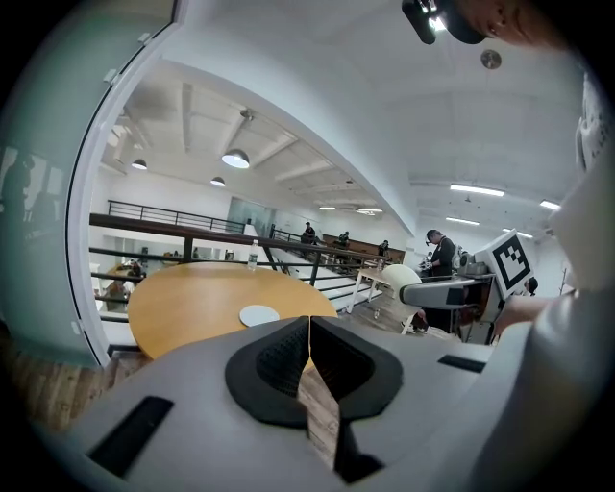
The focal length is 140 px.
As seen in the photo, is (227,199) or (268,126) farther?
(227,199)

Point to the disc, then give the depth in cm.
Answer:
(258, 314), 55.2 cm

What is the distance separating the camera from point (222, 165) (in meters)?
5.30

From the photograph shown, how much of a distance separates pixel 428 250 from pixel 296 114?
6.94 metres

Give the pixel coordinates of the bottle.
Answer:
[255, 255]

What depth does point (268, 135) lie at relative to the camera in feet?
12.44

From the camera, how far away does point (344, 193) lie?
248.10 inches

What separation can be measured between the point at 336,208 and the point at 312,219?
154.7cm

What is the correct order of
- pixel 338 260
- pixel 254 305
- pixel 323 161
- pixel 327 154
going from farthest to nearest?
pixel 338 260 → pixel 323 161 → pixel 327 154 → pixel 254 305

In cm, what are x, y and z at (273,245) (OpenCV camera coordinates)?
(-33.6, 1.0, 138.3)

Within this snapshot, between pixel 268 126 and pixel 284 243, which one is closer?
pixel 284 243

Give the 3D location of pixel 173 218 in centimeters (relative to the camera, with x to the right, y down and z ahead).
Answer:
(-532.7, -102.3, 450.0)

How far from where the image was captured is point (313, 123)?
1.34 m

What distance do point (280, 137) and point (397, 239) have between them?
6.23 meters

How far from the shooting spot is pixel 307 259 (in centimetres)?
581.7

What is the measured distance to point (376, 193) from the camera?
2693 millimetres

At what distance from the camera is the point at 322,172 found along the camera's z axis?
5.21m

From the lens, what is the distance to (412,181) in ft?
13.30

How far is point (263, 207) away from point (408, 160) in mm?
6354
